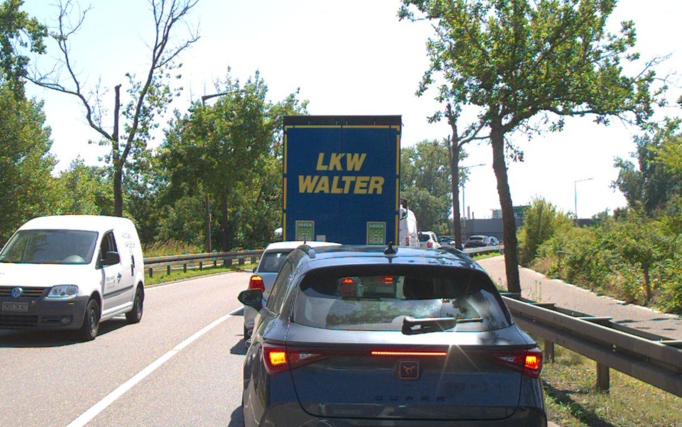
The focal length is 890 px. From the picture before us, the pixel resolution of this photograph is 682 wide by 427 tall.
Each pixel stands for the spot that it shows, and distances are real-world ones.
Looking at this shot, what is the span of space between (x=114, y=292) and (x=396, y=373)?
1007 centimetres

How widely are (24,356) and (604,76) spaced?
31.4 feet

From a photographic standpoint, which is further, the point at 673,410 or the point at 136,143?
the point at 136,143

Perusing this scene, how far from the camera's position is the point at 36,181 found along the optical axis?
29.3 meters

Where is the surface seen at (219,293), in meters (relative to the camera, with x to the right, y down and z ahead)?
(-3.24, 2.03, 23.64)

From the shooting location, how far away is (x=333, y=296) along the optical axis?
15.9 feet

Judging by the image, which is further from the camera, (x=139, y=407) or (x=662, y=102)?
(x=662, y=102)

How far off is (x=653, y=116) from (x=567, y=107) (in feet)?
7.88

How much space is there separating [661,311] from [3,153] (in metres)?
21.6

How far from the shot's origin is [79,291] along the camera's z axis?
42.6 ft

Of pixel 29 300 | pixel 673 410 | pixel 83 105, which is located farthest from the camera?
pixel 83 105

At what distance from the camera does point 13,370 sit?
32.4ft

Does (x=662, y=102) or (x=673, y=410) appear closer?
(x=673, y=410)

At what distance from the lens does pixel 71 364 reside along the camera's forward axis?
10.4 metres

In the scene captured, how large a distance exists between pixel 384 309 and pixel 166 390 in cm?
467

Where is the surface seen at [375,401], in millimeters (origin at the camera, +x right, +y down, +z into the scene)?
(169, 885, 4415)

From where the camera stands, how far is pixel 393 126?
1941 centimetres

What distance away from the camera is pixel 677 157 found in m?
20.3

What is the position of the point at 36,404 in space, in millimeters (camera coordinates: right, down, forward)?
(-2769, 1655, 7933)

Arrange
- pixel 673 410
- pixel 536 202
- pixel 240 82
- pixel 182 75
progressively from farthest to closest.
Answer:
1. pixel 240 82
2. pixel 536 202
3. pixel 182 75
4. pixel 673 410

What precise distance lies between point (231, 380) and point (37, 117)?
2333 cm

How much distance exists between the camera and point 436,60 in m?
15.4

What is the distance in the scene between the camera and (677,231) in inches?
796
